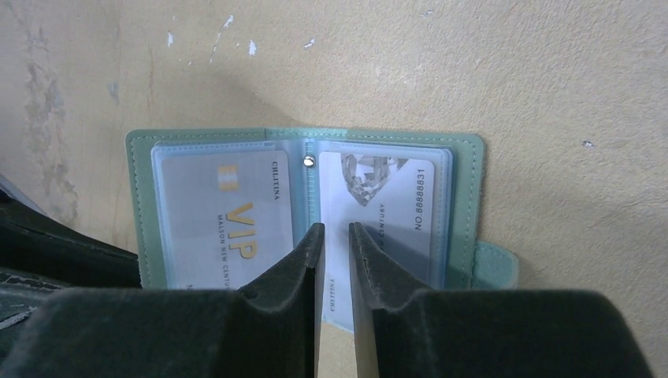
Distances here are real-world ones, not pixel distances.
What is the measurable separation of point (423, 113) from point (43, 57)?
1.196ft

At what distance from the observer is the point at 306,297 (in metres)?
0.080

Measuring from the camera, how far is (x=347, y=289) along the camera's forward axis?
162 millimetres

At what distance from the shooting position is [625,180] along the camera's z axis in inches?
4.12

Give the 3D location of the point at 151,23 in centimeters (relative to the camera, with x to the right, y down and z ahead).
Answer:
(-12.0, -10.9, 21.4)

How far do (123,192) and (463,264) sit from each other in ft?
0.907

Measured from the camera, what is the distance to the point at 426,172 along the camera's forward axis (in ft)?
0.423

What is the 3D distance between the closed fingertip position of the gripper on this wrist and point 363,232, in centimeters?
2.3

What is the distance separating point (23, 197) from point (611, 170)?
1.937 ft

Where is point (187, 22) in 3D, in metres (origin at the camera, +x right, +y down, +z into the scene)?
(-0.088, -0.100, 0.196)

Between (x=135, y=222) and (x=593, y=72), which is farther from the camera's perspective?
(x=135, y=222)

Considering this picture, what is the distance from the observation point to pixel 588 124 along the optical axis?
107mm

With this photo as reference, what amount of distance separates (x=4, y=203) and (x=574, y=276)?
234 millimetres

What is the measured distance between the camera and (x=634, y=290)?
0.110 m

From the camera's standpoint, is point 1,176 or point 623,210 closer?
point 623,210

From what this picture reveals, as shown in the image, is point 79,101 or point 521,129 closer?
point 521,129

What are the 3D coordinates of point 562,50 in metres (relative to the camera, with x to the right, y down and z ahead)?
(0.070, -0.045, 0.106)

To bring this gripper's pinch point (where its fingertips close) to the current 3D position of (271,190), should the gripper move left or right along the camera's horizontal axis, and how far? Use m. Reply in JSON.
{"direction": "left", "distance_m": 0.030}

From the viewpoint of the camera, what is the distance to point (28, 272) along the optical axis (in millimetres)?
128

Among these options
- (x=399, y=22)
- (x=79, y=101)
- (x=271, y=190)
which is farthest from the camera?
(x=79, y=101)

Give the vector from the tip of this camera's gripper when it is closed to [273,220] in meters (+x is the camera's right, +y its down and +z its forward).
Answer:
(-0.029, -0.004, 0.009)

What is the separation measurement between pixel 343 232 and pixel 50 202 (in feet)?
1.327

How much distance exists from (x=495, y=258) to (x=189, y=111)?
0.190m

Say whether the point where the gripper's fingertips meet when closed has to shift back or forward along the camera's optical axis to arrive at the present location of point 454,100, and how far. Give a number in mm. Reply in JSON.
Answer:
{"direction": "back", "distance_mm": 23}

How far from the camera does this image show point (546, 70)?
110mm

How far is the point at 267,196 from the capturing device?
15.5 centimetres

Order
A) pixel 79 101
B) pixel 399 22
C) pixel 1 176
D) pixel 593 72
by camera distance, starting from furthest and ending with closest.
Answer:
pixel 1 176, pixel 79 101, pixel 399 22, pixel 593 72
